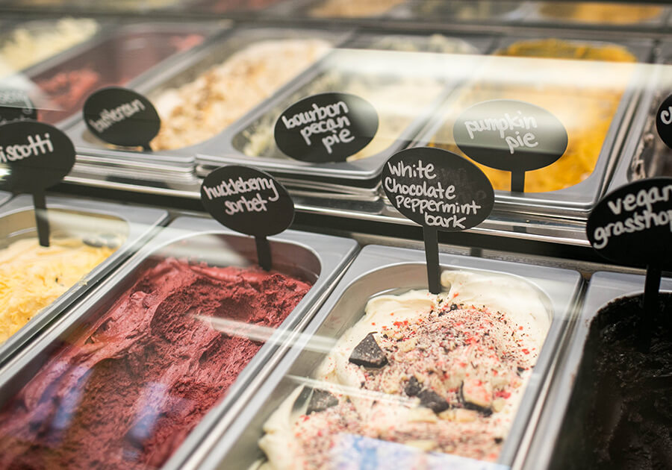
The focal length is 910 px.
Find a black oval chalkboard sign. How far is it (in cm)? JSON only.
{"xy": [511, 135], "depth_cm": 65.3}
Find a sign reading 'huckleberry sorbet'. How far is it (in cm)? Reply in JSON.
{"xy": [249, 204], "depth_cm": 67.3}
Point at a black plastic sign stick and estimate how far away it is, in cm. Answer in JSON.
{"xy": [437, 196], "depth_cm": 62.1}
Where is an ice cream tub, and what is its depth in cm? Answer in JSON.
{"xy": [369, 78], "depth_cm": 93.4}
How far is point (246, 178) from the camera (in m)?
0.664
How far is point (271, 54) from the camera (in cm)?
104.2
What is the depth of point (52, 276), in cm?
71.8
